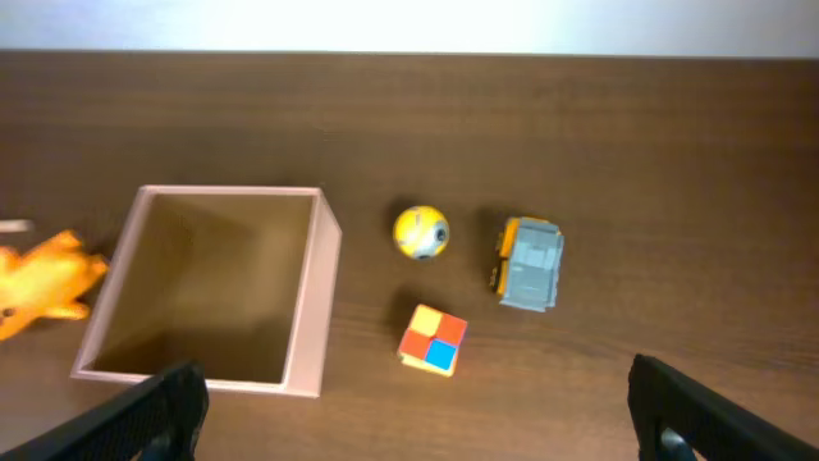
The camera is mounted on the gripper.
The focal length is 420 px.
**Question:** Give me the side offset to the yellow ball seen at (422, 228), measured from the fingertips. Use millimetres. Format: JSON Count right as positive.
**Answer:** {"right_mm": 15}

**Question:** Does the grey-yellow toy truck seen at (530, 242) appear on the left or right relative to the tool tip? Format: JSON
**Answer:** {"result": "right"}

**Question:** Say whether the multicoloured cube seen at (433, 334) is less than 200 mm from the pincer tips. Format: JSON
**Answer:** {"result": false}

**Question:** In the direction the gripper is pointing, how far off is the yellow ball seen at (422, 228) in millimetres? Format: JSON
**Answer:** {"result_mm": 320}

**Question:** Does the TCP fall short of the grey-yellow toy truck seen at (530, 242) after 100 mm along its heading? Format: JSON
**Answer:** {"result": true}

